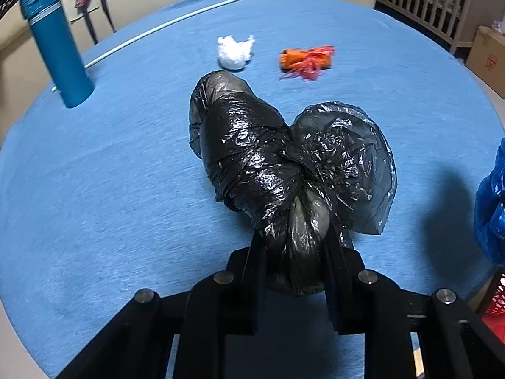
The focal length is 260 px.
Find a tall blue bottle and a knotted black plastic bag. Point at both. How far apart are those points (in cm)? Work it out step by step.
Tall blue bottle: pixel (73, 74), depth ≈ 25.5 cm
Knotted black plastic bag: pixel (266, 175), depth ≈ 10.8 cm
Offset across the image ≈ 32.1 cm
Depth offset = 25.5 − 10.8 = 14.7 cm
Distance = √(offset across the image² + depth offset²) = √(32.1² + 14.7²) = 35.3 cm
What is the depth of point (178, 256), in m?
0.166
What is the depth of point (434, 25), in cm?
158.4
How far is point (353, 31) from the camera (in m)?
0.419
